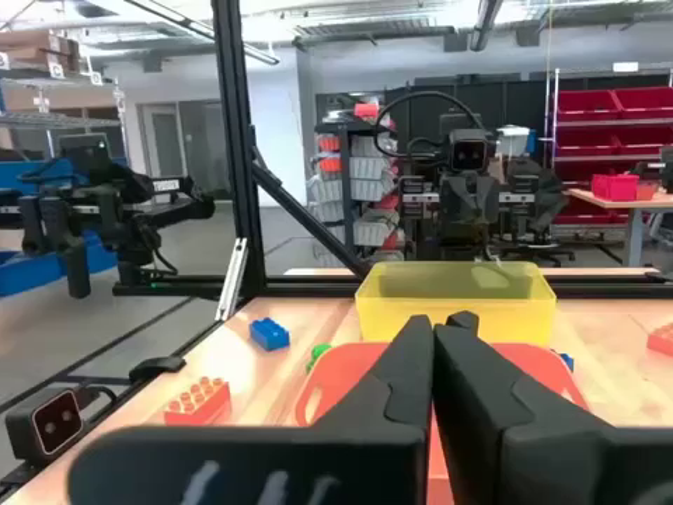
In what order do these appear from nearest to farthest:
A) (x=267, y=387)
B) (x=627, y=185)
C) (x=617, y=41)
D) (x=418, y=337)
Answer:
1. (x=418, y=337)
2. (x=267, y=387)
3. (x=627, y=185)
4. (x=617, y=41)

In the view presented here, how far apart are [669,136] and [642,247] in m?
1.45

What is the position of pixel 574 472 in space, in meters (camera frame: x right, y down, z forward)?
(0.021, 0.020, 0.039)

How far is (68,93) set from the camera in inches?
168.10

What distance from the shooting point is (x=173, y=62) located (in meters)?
4.84

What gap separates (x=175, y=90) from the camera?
15.967 ft

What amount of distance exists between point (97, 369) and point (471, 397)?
7.050 feet

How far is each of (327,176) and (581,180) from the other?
1.98 meters

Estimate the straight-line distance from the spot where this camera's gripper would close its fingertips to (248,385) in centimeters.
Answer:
44.1

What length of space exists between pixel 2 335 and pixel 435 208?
10.074ft

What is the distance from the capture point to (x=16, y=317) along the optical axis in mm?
3146

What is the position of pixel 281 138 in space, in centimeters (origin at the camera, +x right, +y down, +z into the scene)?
(-57.5, -121.6, 492.7)

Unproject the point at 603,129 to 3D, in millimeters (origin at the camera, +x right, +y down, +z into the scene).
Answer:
(2197, -1011, 3520)

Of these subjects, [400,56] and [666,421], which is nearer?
[666,421]

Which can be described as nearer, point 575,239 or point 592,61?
point 575,239

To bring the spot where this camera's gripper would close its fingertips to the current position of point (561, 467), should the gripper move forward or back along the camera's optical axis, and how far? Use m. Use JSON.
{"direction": "back", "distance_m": 0.066}

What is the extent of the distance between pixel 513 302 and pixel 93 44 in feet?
18.26

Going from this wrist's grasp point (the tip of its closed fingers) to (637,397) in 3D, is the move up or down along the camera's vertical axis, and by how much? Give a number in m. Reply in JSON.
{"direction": "down", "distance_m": 0.126}

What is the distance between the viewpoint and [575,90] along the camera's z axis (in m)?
3.63

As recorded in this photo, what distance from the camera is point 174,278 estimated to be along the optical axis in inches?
36.22

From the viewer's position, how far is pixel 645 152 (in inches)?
132.78

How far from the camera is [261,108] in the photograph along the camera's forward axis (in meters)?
4.92

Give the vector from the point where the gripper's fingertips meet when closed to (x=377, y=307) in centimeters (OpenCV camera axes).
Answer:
(3.2, 5.2, 47.1)

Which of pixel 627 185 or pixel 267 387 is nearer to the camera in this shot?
pixel 267 387

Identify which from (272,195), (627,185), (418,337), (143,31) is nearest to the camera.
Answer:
(418,337)

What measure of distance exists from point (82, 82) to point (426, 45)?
322.3 cm

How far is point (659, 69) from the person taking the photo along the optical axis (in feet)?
12.05
